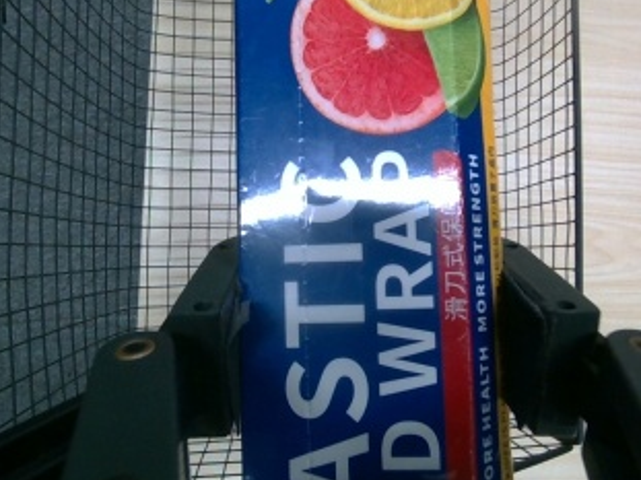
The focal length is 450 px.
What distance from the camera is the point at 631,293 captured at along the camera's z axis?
1.183 feet

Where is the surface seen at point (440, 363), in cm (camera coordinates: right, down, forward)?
(2.1, 2.2, 7.9)

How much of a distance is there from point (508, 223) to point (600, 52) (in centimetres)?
16.3

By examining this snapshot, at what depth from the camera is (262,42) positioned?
0.085m

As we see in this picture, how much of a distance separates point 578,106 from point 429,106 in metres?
0.198

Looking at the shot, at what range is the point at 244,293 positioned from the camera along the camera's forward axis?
82mm

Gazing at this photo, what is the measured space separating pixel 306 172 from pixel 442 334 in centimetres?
3.8

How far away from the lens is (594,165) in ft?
1.186

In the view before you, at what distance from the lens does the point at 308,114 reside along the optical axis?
0.084 meters

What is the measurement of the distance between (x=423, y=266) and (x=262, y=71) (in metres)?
0.047

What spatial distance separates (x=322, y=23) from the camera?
85mm

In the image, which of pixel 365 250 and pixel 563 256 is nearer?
pixel 365 250

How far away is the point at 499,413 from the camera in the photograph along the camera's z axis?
0.260 feet

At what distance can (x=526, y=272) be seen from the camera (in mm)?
82

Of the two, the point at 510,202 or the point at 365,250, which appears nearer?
the point at 365,250

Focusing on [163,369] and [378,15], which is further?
[378,15]

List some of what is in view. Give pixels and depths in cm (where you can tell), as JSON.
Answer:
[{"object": "basket mesh", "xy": [40, 198]}, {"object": "box", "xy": [369, 301], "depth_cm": 8.0}]

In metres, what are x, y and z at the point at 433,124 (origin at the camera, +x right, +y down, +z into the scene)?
(0.021, -0.022, 0.083)
